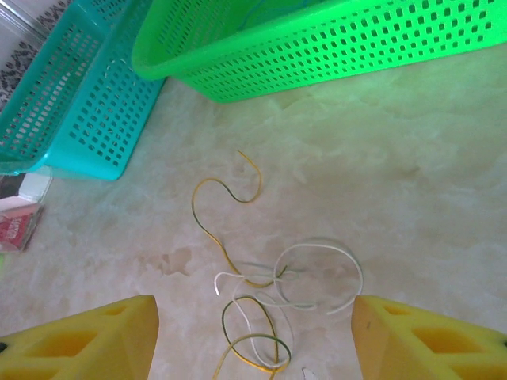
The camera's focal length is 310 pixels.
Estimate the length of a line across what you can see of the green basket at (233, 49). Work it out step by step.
Physical span ≈ 30.1 cm
Edge pixels: (133, 51), (468, 51)
Span in the image = 468 - 133 = 335 px
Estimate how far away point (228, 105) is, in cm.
36.2
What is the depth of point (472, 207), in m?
0.191
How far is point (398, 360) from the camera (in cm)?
6.6
